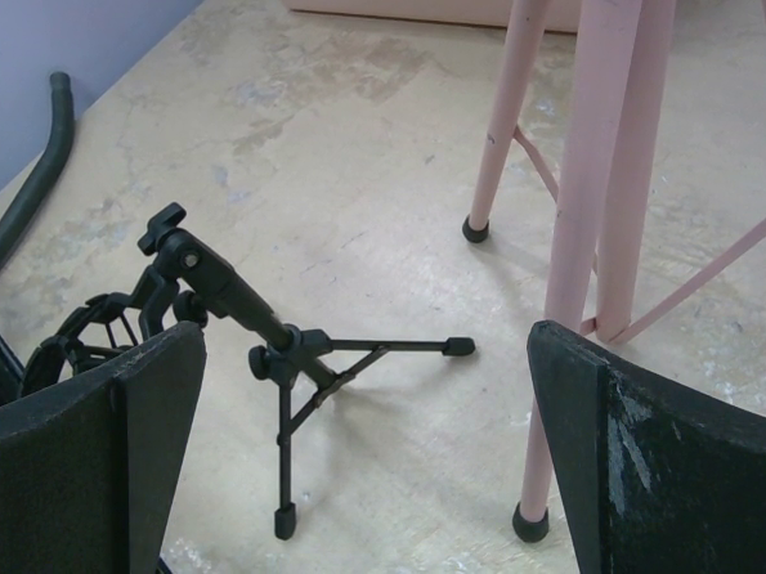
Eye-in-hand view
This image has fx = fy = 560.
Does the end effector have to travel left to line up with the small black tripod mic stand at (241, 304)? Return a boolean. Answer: True
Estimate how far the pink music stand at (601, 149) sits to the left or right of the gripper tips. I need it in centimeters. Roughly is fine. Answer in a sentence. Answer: The lateral shift required before the jaws line up with the pink music stand at (601, 149) is 6 cm to the right.
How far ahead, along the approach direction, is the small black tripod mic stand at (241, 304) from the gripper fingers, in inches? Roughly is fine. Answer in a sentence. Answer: The along-axis distance from the fingertips to the small black tripod mic stand at (241, 304) works out to 3 in.
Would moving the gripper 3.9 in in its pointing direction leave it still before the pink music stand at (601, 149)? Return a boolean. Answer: False
